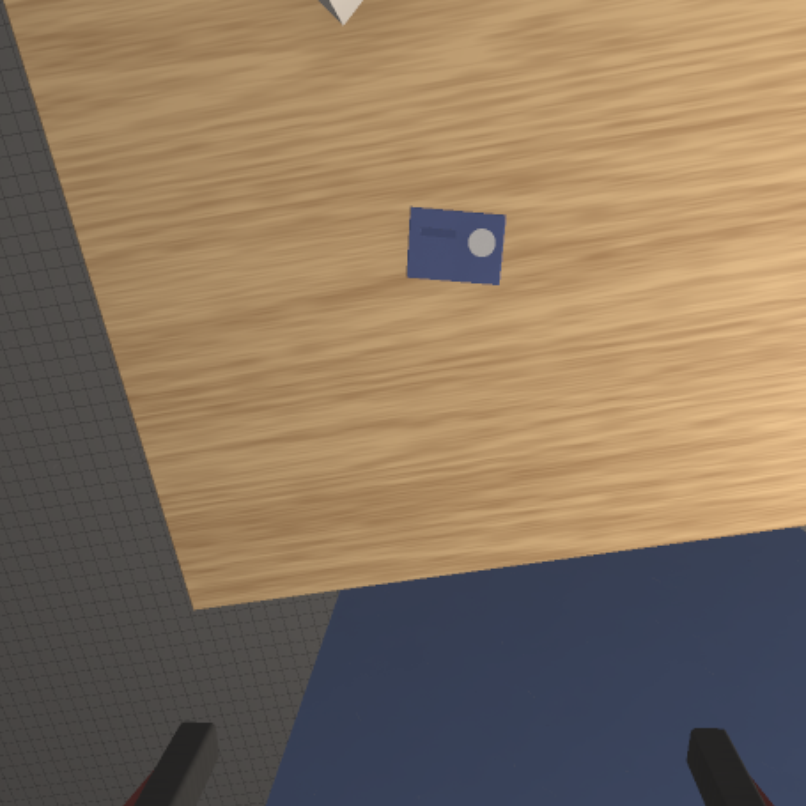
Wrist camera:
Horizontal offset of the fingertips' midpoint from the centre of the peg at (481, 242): 4 inches
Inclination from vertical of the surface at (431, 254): 90 deg
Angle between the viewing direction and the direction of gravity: 15 deg
